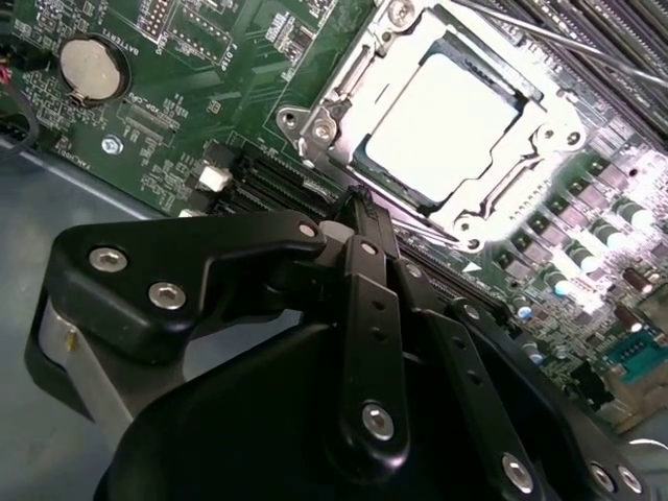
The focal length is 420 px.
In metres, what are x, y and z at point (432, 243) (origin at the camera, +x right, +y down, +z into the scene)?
(0.044, -0.002, 0.183)

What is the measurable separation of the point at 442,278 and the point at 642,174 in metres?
0.09

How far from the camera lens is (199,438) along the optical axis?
5.8cm

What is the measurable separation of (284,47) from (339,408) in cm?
12.7

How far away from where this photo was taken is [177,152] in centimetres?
16.4

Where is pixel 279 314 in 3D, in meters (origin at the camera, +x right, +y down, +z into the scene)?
(-0.015, 0.019, 0.116)

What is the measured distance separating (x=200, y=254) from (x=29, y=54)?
0.11 m

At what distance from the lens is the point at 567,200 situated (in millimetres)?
172

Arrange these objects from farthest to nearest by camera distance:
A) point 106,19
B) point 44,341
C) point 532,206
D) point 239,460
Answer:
point 532,206
point 106,19
point 44,341
point 239,460

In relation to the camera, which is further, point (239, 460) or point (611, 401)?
point (611, 401)

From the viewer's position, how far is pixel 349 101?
0.15 m

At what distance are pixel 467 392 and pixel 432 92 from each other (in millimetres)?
106

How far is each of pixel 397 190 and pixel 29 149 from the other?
141 mm

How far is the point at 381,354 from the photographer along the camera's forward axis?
8.0cm

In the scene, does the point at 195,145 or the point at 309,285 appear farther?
the point at 195,145

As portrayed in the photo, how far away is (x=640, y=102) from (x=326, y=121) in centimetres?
11.7

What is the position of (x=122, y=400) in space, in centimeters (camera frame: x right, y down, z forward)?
(-3.4, 2.4, 6.6)

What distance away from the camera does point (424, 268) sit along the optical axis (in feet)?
0.62

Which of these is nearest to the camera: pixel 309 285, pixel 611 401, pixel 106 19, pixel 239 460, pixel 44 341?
pixel 239 460

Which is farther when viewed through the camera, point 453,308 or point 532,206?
point 532,206

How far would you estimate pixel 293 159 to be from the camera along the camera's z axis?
0.16m

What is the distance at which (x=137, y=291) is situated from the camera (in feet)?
0.24

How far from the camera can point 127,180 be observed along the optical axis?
16.9 centimetres
